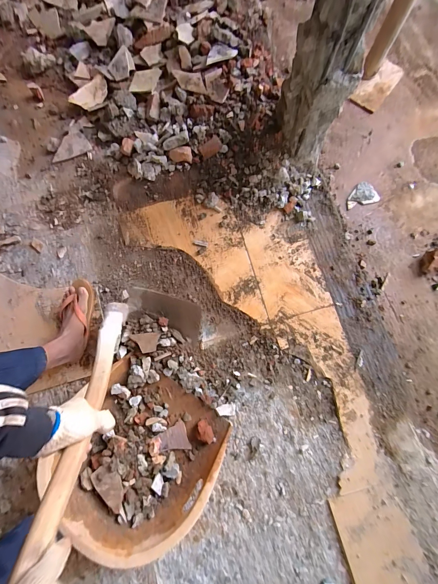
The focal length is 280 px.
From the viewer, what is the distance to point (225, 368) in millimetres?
837

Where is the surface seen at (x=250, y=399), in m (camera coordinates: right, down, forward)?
(0.092, 0.315, 0.818)

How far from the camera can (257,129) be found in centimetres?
89.2

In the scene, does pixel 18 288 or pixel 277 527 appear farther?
pixel 18 288

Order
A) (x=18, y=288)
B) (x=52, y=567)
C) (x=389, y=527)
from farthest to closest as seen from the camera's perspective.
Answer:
(x=18, y=288)
(x=389, y=527)
(x=52, y=567)

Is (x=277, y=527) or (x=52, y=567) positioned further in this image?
(x=277, y=527)

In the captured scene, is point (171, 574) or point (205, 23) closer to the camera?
point (171, 574)

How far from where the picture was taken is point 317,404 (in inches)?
31.67

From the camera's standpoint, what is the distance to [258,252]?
35.18 inches

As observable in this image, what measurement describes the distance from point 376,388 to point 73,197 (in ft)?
3.721

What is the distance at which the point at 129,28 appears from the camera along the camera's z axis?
1023 mm

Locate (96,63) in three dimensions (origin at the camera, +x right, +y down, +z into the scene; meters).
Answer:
(-0.451, -0.844, 1.029)

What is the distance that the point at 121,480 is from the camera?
28.34 inches

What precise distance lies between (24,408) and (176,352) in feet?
1.594

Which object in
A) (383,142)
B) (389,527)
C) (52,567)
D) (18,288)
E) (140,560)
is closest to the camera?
(52,567)

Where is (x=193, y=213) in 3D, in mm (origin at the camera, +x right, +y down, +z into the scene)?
(-85, -259, 925)

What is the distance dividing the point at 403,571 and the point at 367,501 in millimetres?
164

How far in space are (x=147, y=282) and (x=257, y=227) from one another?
0.400 m

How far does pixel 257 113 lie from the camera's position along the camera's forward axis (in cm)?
88.7

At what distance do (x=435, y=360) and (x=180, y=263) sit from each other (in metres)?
0.832

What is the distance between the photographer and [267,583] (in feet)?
2.380

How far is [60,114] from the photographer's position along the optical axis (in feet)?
3.319

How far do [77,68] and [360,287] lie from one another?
124.6cm
